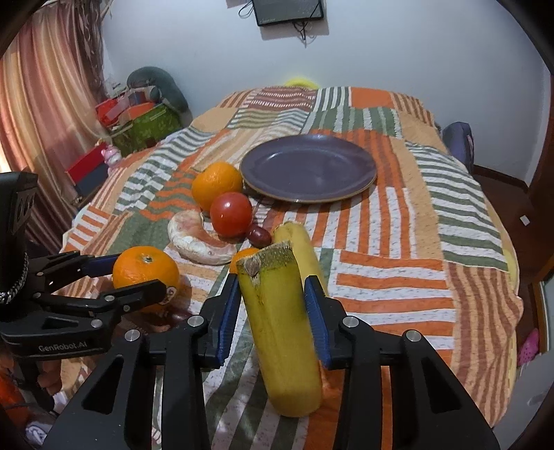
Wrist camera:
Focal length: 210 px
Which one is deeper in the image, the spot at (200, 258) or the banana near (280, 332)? The spot at (200, 258).
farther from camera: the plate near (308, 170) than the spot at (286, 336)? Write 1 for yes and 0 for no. 1
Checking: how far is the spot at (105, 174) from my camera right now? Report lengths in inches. I'd say 32.5 inches.
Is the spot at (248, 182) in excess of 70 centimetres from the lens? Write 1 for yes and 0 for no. 0
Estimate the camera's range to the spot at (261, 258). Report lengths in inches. It's 4.1 inches away.
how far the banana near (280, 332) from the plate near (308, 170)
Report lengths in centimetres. Just about 24.7 centimetres.
